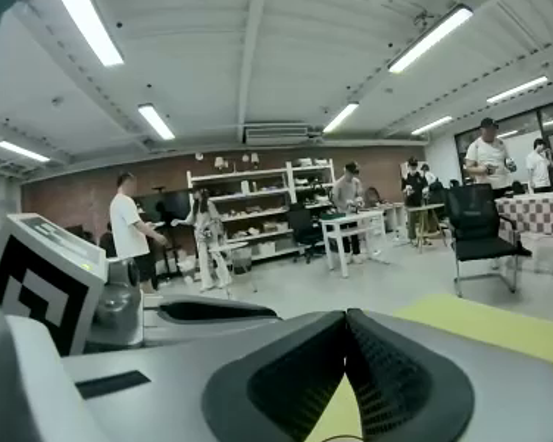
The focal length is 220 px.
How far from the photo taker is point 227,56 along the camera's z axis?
2.24m

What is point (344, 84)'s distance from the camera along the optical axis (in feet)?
9.64

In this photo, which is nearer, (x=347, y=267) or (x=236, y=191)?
(x=347, y=267)

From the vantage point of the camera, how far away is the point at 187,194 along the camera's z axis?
4305 mm

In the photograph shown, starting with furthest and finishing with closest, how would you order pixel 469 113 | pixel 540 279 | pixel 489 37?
pixel 469 113 → pixel 489 37 → pixel 540 279

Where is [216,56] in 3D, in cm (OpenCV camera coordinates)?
(-78.1, -180.5, 222.2)

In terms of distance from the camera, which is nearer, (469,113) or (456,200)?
(456,200)

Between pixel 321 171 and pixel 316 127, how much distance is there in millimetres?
976

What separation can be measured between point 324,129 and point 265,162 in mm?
1388

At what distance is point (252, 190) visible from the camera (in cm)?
450.6

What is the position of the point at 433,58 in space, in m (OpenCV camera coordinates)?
(1.964, -2.245, 2.028)

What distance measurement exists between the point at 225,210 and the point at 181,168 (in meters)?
1.18

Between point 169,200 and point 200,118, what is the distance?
1613mm

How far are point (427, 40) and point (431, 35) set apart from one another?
71 mm

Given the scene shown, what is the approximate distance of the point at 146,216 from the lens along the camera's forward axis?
3660 mm

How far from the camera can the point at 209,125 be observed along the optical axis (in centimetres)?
402.3

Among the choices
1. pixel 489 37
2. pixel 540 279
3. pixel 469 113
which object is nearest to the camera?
pixel 540 279

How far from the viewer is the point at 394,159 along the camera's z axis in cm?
470.9

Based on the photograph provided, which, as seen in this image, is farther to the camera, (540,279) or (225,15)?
(225,15)

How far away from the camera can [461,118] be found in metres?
3.48

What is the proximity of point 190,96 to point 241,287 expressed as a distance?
278.5 centimetres

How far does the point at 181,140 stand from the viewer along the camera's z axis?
434.3cm

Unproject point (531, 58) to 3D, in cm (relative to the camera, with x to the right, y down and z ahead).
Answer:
(346.7, -240.9, 130.2)
